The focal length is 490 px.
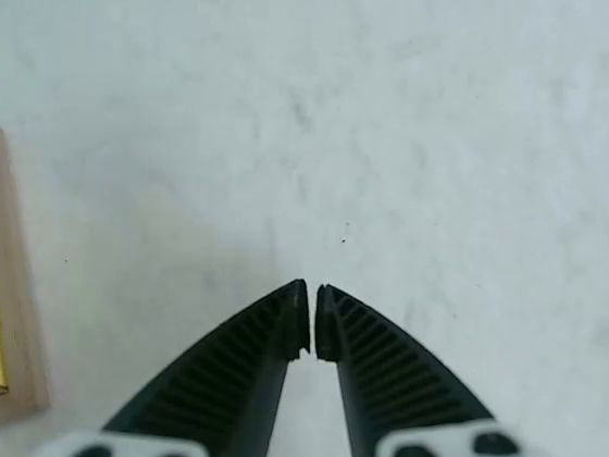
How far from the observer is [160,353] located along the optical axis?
190 mm

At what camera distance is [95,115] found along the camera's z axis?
0.221 meters

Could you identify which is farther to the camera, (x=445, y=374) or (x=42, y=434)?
(x=42, y=434)

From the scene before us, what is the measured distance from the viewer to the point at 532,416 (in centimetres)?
15.8

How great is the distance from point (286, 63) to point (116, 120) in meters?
0.077

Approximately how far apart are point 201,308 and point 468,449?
134 millimetres

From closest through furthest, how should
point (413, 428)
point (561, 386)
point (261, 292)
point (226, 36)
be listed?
point (413, 428) < point (561, 386) < point (261, 292) < point (226, 36)

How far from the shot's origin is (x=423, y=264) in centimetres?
17.7

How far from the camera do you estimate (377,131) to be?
19.2 centimetres

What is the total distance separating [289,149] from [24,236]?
117 millimetres

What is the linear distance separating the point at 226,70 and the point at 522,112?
12.2cm

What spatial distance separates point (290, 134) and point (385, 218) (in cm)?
5.3

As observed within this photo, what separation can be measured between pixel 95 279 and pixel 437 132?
0.148 m

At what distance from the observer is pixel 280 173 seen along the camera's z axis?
197 mm

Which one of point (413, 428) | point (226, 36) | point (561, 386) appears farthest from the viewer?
point (226, 36)

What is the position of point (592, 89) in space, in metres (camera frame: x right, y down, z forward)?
(0.107, -0.052, 0.177)

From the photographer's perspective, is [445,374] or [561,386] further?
[561,386]

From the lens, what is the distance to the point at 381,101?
19.5 centimetres

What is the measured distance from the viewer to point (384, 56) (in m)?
0.199

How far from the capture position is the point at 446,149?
0.606 feet

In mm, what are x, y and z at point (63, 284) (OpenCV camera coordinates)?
(-97, 23, 206)

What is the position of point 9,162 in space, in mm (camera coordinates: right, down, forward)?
(-129, -29, 223)

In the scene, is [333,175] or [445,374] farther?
[333,175]
